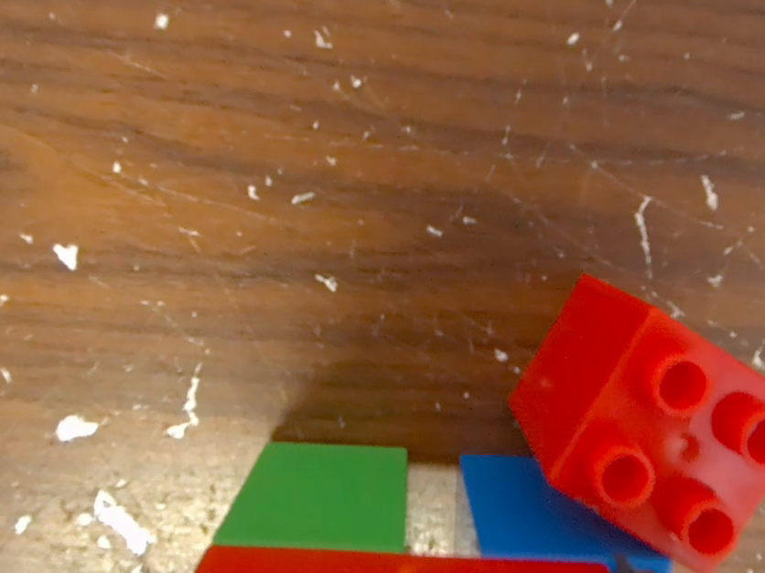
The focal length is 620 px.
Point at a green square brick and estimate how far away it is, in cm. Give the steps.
Pixel: (324, 497)
Opposite edges: (239, 493), (405, 500)
Span in pixels = √((405 − 239)² + (500 − 493)²) = 166 px
True span ≈ 3.1 cm
Distance = focal length × true span / span in pixels = 620 × 3.1 / 166 = 11.6 cm
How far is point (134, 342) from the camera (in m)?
0.135
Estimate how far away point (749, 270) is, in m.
0.132
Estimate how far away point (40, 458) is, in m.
0.139
